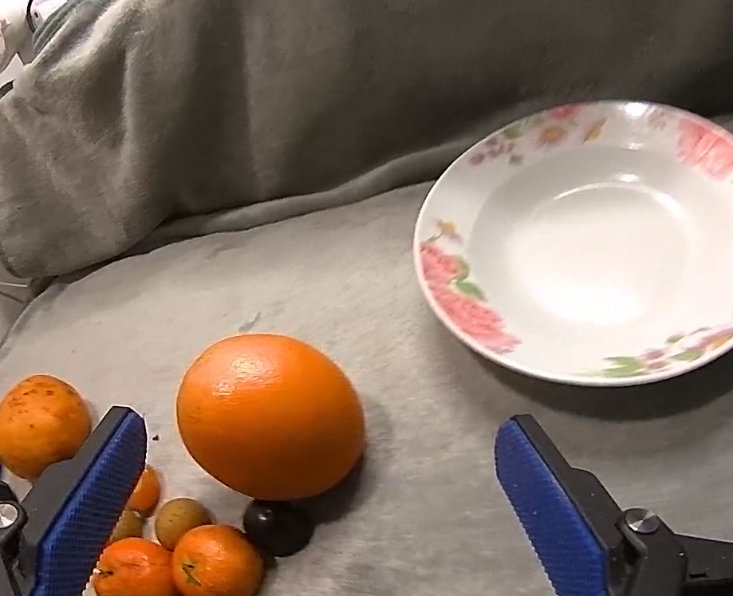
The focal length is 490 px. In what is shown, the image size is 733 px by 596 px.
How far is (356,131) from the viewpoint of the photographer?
30.0cm

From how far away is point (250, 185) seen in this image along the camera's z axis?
0.356 meters

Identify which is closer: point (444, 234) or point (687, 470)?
point (687, 470)

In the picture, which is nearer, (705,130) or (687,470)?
(687,470)

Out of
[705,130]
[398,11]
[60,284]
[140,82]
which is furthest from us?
[60,284]

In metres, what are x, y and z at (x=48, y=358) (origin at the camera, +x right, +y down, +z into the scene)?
(-0.268, 0.054, 0.351)

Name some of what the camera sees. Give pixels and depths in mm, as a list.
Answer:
- plate (604, 238): 215 mm
- mandarins (217, 566): 157 mm

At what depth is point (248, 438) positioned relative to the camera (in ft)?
0.513

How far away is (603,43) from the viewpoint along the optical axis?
0.231m

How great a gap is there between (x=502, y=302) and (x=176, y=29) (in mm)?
243

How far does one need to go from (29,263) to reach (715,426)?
52.1cm

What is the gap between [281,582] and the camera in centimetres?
16.8

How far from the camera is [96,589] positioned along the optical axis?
0.158m

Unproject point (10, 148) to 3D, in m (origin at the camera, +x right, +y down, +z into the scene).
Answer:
(-0.318, -0.135, 0.343)

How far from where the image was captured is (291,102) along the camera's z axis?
285mm

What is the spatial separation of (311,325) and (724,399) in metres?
0.202

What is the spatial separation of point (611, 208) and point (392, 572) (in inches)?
7.60

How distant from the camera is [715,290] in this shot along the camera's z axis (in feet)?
0.536
